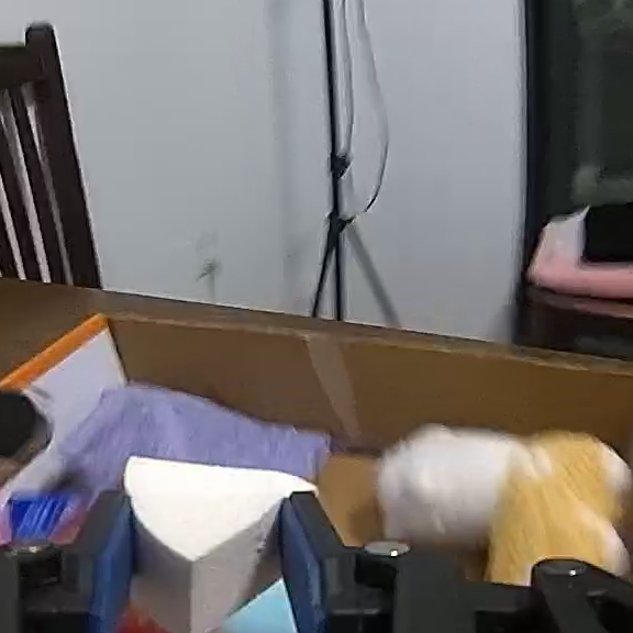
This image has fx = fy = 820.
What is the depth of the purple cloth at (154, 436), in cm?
46.3
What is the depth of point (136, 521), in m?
0.14
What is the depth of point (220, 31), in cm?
167.2
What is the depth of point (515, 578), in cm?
29.5
